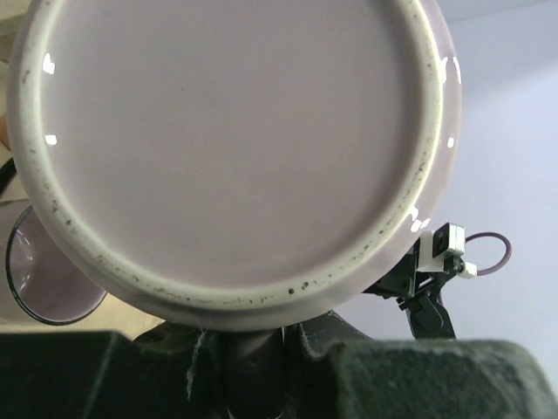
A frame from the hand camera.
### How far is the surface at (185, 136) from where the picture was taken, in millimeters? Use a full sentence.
The surface at (185, 136) appears at a camera distance of 72 mm.

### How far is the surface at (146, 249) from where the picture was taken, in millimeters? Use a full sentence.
The surface at (146, 249) appears at a camera distance of 71 mm.

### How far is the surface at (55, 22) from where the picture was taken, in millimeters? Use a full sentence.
The surface at (55, 22) appears at a camera distance of 73 mm.

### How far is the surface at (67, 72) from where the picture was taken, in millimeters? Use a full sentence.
The surface at (67, 72) appears at a camera distance of 73 mm.

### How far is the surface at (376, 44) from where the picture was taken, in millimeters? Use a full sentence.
The surface at (376, 44) appears at a camera distance of 74 mm.

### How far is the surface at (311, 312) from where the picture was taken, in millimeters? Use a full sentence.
The surface at (311, 312) appears at a camera distance of 71 mm.

